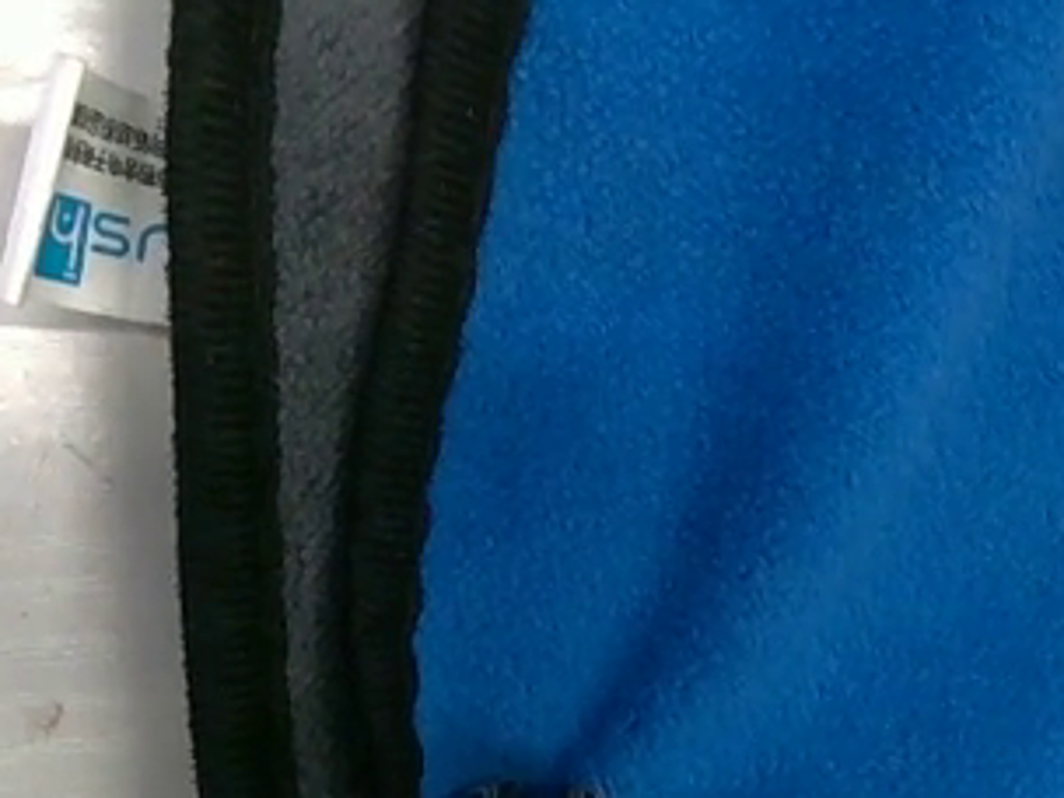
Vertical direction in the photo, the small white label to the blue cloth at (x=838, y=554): down.
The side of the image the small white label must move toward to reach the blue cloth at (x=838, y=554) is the right.
